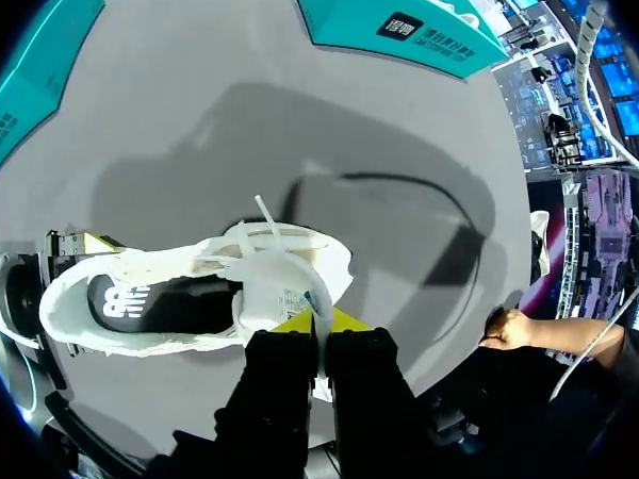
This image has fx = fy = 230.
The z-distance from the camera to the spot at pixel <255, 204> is 22.1cm.
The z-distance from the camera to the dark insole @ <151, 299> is 17.9cm.
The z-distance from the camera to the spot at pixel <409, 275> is 28.8cm.
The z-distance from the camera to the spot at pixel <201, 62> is 18.4cm.
